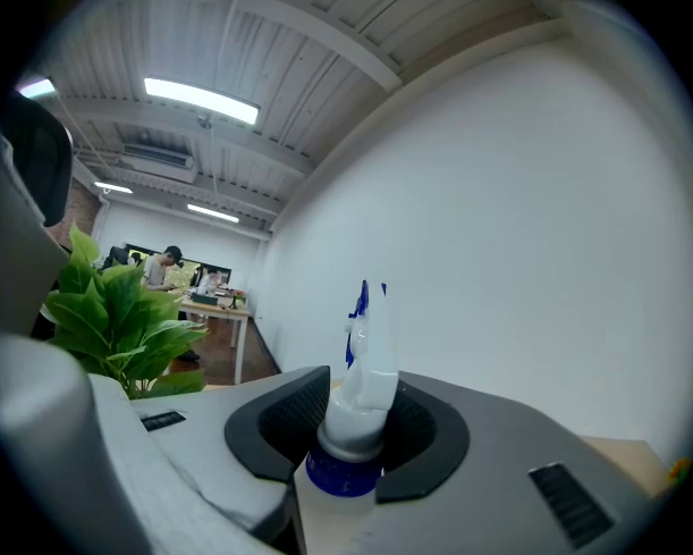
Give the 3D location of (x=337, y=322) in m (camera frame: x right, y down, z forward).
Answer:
(-0.066, 0.324, 1.198)

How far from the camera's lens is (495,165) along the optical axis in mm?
491

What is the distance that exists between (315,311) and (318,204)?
128.2cm

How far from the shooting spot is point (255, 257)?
5.234 metres

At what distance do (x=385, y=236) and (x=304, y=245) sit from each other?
4.325 ft

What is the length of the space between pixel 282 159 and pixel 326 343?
2546 mm

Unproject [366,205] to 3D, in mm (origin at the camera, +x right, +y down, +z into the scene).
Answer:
(145, -517, 1179)

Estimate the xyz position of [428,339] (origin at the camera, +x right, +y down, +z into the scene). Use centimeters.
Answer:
(33.6, 25.8, 64.0)

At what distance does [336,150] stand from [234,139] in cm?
150.5

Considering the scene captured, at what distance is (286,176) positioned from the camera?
289.1 cm

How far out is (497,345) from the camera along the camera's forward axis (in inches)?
16.69

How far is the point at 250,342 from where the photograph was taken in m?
3.154

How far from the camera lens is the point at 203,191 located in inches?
119.94

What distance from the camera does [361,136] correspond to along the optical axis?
1.492 m

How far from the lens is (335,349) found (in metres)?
1.163

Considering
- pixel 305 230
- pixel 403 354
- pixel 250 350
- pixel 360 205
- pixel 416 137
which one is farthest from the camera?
pixel 250 350

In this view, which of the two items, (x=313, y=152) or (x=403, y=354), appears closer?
(x=403, y=354)

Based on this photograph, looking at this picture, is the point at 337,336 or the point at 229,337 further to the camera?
the point at 229,337

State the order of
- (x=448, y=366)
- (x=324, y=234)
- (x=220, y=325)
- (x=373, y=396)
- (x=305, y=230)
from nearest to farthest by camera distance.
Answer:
(x=373, y=396) < (x=448, y=366) < (x=324, y=234) < (x=305, y=230) < (x=220, y=325)

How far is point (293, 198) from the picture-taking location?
3.025 m

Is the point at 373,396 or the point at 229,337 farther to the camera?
the point at 229,337

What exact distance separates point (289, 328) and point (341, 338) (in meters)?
1.084

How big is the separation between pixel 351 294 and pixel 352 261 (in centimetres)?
23.3
